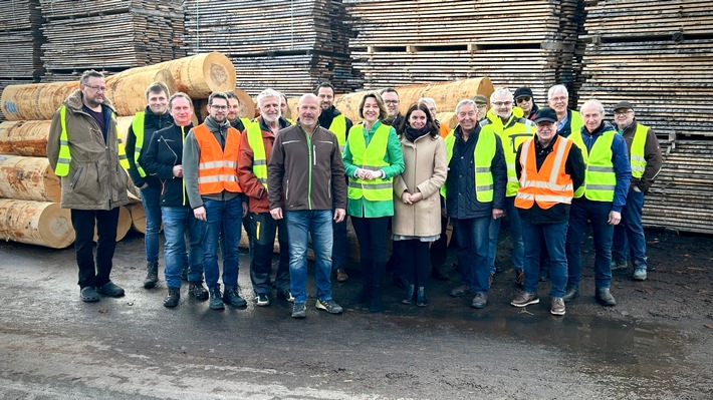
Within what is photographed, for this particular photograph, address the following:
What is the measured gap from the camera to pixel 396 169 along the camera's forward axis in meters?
6.00

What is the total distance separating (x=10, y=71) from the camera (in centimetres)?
1591

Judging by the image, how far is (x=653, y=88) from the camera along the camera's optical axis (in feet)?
29.8

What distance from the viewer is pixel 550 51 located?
31.7 feet

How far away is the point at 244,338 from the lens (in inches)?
213

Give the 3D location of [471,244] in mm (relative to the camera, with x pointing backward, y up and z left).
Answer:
(-6363, -457, -1188)

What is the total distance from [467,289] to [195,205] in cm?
302

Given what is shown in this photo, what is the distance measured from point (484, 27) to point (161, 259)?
6208 millimetres

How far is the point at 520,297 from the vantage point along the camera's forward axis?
20.6 feet

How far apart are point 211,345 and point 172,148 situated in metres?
2.18

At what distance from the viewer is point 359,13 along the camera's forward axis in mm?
11180

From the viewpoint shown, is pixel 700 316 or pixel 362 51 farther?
pixel 362 51

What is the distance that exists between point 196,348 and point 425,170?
2720 millimetres

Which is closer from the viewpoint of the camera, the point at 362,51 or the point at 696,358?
the point at 696,358

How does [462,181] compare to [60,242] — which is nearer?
[462,181]

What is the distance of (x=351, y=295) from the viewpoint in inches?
265

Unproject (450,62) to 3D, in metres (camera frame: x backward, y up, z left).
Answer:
(-10.44, 2.33, -1.59)

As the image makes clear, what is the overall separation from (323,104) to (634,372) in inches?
170

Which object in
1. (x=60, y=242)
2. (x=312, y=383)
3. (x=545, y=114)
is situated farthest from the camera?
(x=60, y=242)

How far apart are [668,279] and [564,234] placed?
6.66 feet

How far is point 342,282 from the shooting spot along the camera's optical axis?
7207 millimetres

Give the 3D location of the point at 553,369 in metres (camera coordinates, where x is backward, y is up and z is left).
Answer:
(-4.70, -1.30, -1.51)

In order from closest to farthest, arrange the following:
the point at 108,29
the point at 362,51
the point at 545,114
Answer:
1. the point at 545,114
2. the point at 362,51
3. the point at 108,29
